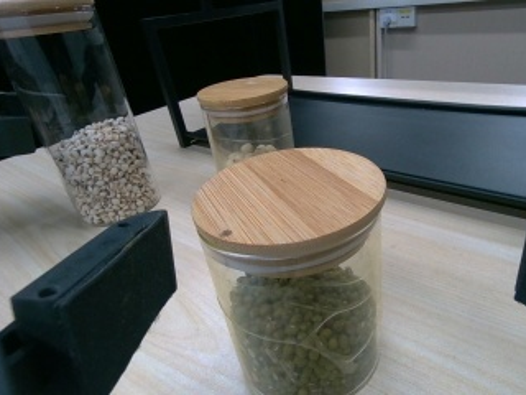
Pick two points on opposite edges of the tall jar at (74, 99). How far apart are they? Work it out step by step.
True span ≈ 7.0 cm
Edge pixels: (33, 122), (118, 76)
Apparent span = √((118 − 33)² + (122 − 76)²) = 97 px
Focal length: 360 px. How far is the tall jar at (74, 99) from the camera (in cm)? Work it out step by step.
Depth = focal length × true span / apparent span = 360 × 7.0 / 97 = 26.0 cm
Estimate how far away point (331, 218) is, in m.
0.12
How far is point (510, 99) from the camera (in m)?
0.50
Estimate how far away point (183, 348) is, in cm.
18.8
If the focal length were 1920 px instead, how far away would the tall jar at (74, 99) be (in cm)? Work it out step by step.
Depth = focal length × true span / apparent span = 1920 × 7.0 / 97 = 138.6 cm
